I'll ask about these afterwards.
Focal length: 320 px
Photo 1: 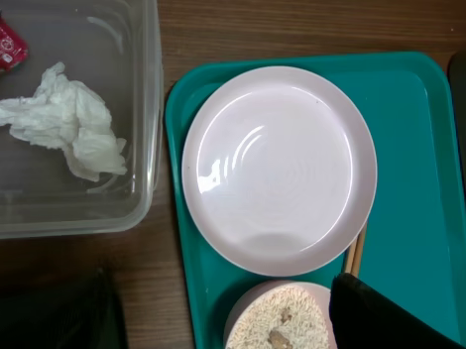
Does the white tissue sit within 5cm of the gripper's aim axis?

No.

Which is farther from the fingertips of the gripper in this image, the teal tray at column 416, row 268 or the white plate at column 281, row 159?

teal tray

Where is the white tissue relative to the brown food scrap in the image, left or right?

left

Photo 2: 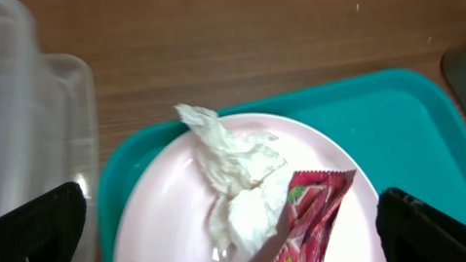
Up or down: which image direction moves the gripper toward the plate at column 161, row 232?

down

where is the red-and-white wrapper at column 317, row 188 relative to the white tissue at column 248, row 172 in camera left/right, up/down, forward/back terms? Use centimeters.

4.9 to the right, 1.1 down, 0.4 back

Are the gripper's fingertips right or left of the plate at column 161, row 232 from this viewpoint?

right

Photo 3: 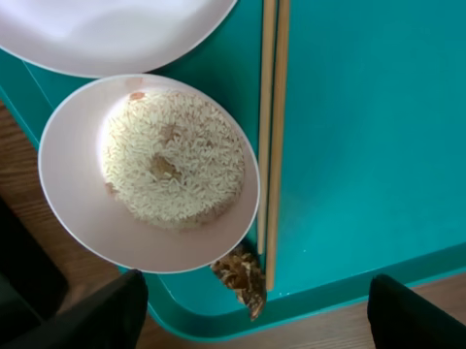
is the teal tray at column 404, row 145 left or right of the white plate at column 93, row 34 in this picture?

right

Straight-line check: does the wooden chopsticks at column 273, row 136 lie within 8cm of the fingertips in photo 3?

No.

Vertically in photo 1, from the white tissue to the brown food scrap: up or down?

down

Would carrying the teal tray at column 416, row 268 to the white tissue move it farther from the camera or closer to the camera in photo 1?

closer

